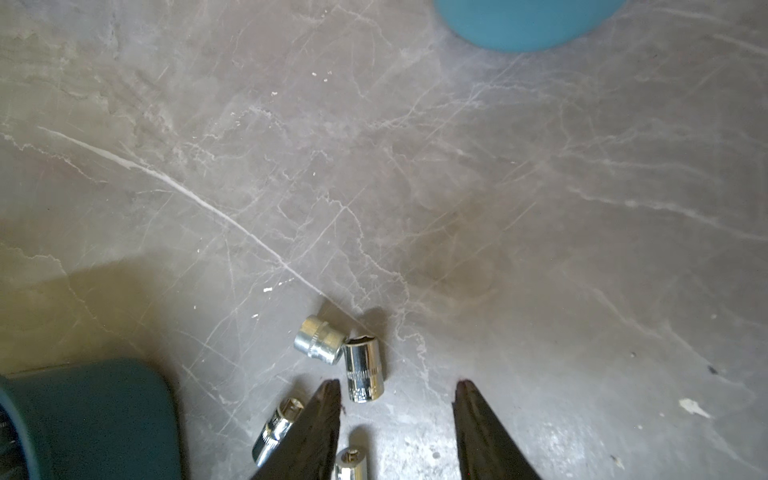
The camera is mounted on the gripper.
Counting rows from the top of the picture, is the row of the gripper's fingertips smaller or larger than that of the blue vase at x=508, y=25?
larger

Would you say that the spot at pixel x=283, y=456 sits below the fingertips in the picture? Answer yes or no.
yes

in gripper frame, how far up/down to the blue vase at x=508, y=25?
up 11.3 centimeters

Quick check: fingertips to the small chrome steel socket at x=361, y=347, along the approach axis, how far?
3.4 centimeters

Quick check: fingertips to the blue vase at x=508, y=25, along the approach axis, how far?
8.0 centimeters

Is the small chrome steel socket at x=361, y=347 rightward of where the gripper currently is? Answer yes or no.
no

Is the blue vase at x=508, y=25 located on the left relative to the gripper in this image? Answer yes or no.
no

